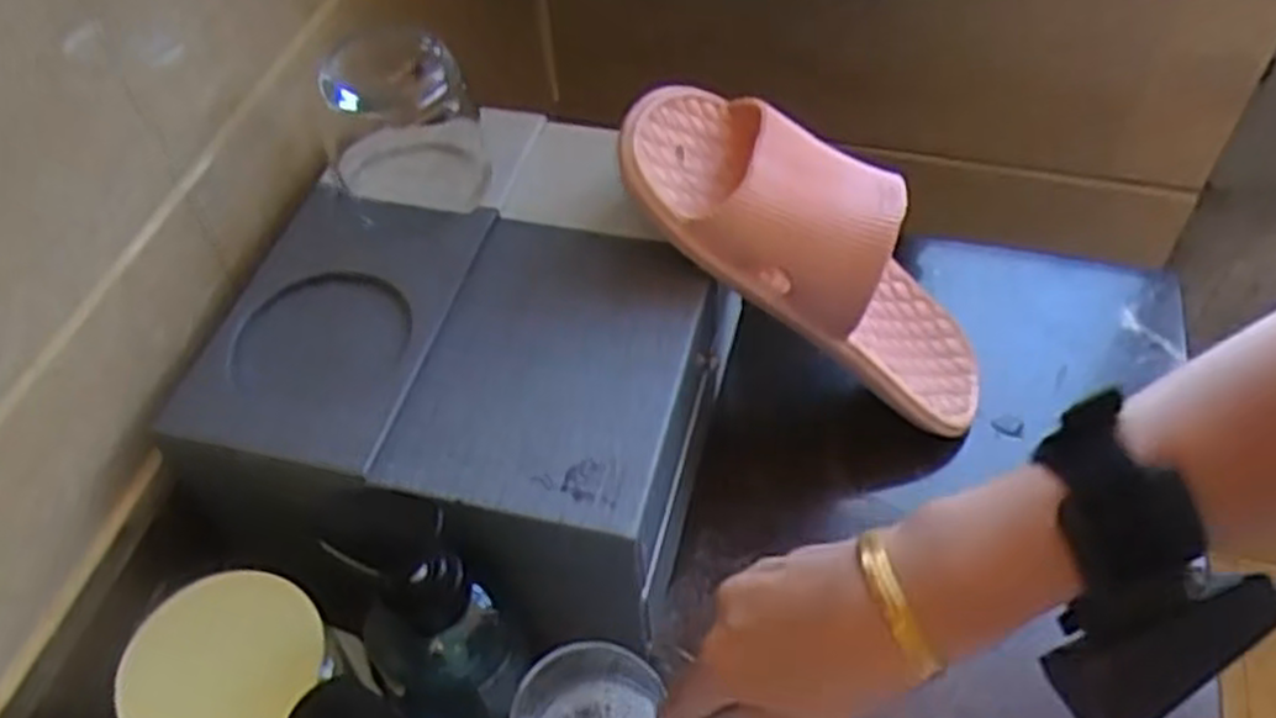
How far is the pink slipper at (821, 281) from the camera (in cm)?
52.4
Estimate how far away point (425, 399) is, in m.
0.447
